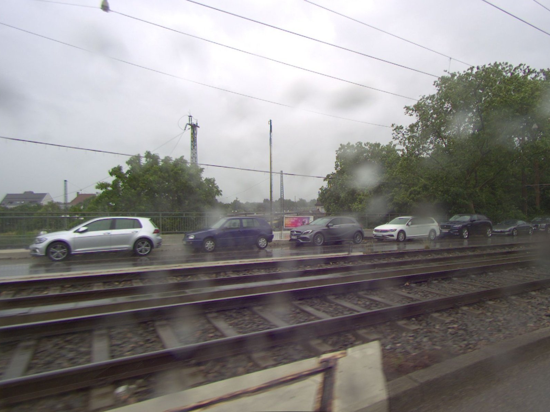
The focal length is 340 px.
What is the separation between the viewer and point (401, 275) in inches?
259

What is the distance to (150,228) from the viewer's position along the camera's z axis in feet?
43.9

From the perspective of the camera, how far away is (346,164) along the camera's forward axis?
6307 centimetres

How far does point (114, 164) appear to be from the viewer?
24.9 metres

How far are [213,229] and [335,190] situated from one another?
187 feet

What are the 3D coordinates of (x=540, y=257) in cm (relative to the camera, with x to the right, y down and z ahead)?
(745, 139, 907)

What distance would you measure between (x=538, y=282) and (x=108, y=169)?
2415 cm

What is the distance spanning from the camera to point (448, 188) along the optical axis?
34915 mm

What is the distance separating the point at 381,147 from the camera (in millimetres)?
62425

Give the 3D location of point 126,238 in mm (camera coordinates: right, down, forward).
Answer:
(-5440, 1151, 12801)

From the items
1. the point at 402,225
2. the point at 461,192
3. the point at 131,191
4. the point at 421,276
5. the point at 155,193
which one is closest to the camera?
the point at 421,276

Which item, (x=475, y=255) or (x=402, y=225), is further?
(x=402, y=225)

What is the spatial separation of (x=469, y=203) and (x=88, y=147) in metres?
34.2

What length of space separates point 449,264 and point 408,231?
465 inches

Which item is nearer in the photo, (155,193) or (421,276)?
(421,276)

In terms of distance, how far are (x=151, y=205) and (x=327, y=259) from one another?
17.3 meters

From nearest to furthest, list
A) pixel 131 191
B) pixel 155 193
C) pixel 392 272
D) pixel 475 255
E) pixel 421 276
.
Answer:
pixel 421 276, pixel 392 272, pixel 475 255, pixel 131 191, pixel 155 193

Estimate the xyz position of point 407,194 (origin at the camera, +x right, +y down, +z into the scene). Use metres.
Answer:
(12.46, -1.00, 31.21)

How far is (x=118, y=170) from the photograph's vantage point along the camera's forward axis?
23.4m

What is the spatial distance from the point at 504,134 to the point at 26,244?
3977 centimetres

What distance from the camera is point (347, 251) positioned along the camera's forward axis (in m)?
10.7

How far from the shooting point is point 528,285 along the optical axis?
19.7ft

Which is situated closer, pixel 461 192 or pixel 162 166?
pixel 162 166
